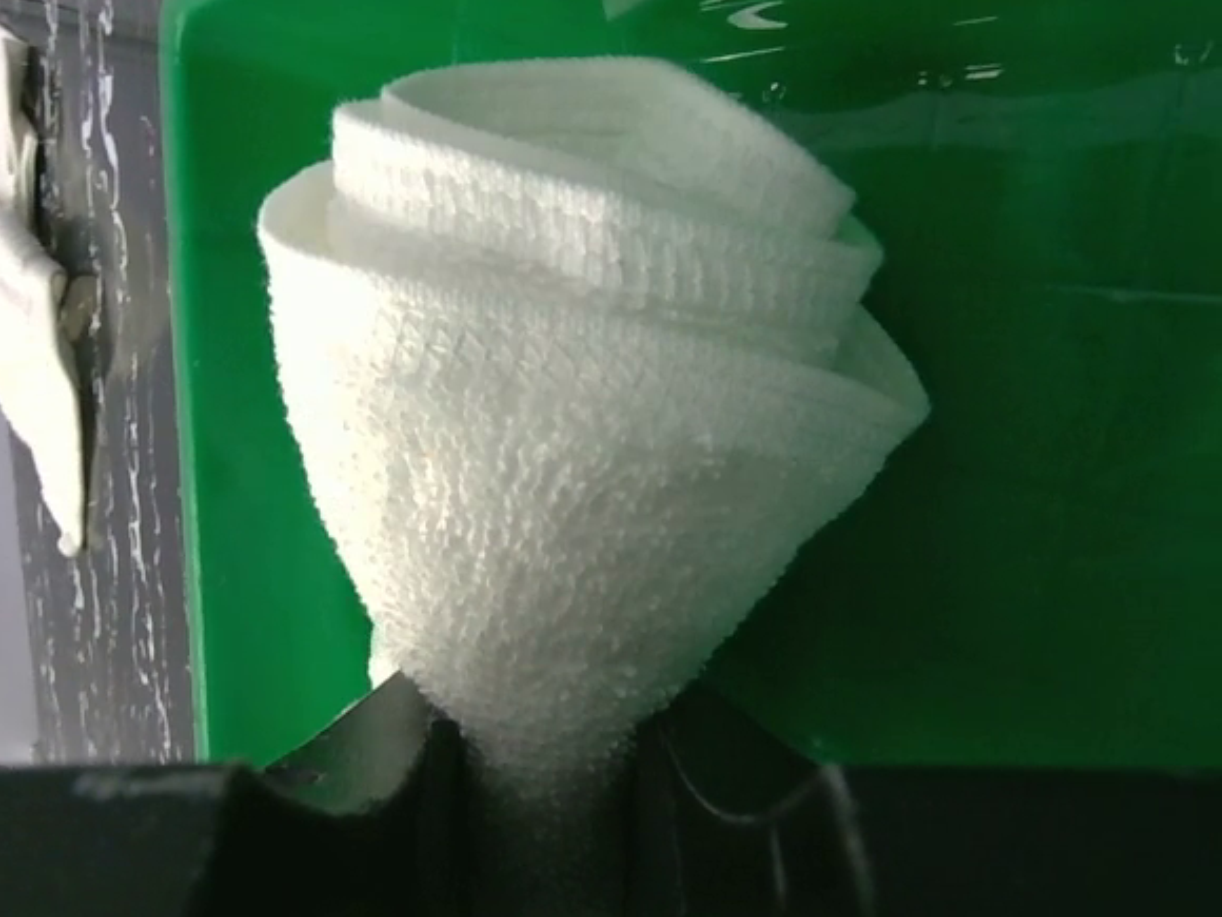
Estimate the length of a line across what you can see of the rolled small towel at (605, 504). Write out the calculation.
Actual size ≈ 6.6 cm
Endpoints: (355, 584), (928, 403)
Apparent size = √((928 − 355)² + (584 − 403)²) = 601 px
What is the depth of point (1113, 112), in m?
0.10
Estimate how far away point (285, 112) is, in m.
0.19
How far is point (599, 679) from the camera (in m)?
0.09
